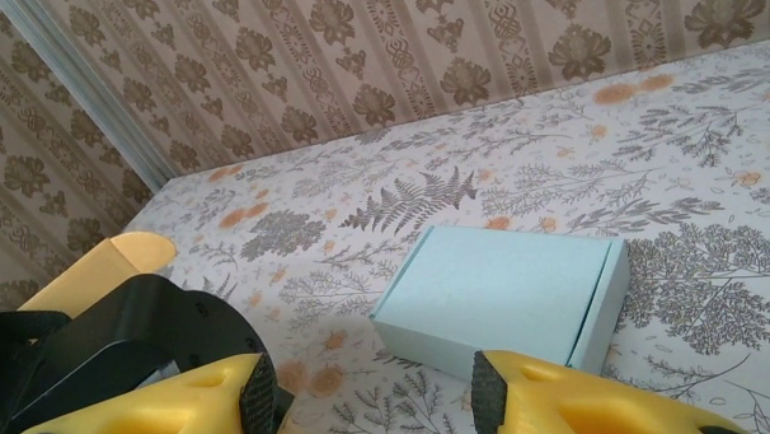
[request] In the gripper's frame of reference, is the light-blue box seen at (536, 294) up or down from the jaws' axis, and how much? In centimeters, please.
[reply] It's 12 cm down.
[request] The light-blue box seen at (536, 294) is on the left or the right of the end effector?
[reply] The light-blue box seen at (536, 294)? right.
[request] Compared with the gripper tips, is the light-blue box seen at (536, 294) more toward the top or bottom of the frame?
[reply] The light-blue box seen at (536, 294) is nearer the top of the frame than the gripper tips.
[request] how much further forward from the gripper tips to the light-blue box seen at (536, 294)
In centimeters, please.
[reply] Close to 19 cm.
